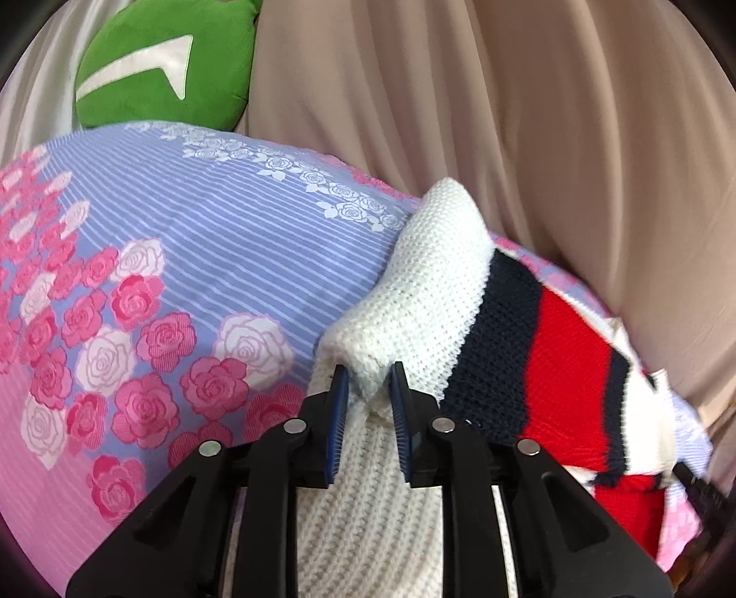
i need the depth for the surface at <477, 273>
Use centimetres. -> 17.1 cm.
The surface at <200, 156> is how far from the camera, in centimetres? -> 17.6 cm.
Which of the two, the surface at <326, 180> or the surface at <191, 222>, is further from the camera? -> The surface at <326, 180>.
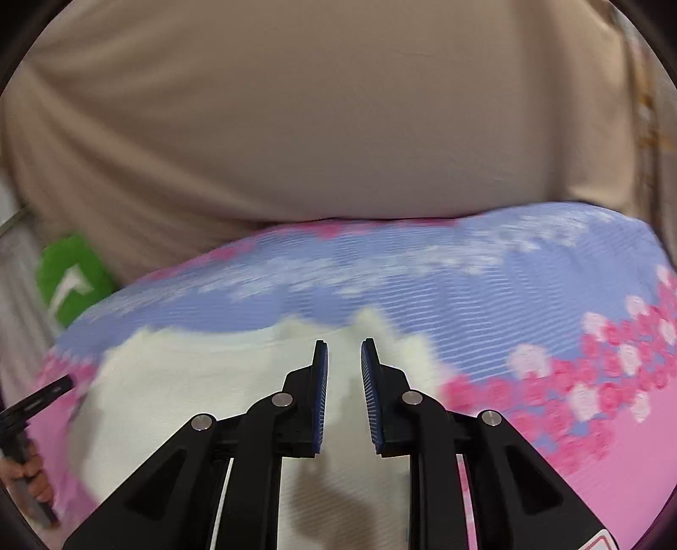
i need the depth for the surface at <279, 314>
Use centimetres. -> 24.4 cm.
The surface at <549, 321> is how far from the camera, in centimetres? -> 17.3 cm.
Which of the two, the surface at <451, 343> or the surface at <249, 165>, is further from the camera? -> The surface at <249, 165>.
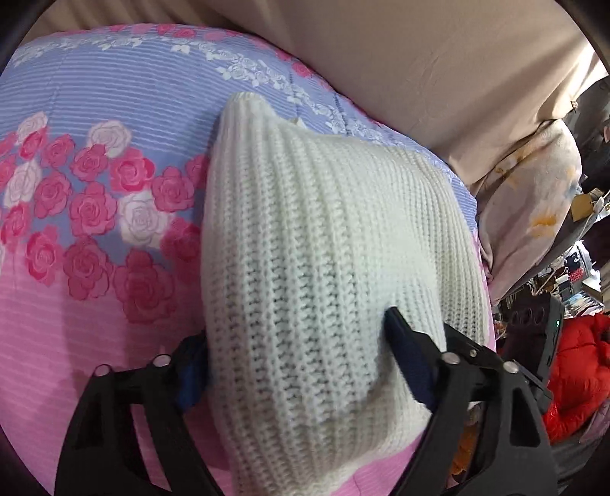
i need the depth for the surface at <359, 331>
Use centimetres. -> 9.3 cm.
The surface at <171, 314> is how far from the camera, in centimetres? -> 9.9 cm.
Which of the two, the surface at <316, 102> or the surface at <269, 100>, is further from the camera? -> The surface at <316, 102>.
